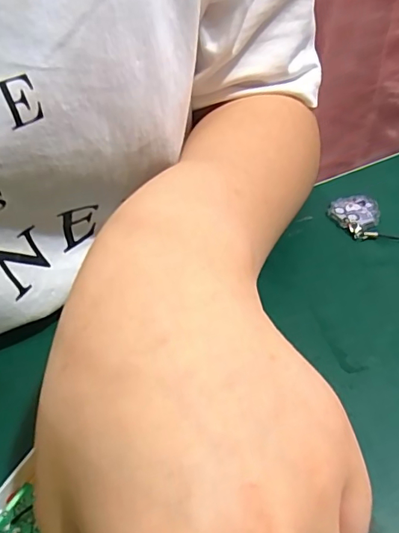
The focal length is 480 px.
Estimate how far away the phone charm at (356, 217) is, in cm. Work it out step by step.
Opposite edges: (326, 213), (380, 213)
True size: about 3.4 cm
Size in pixels = 380 - 326 = 54 px
Depth = focal length * true size / size in pixels = 480 * 3.4 / 54 = 30.2 cm
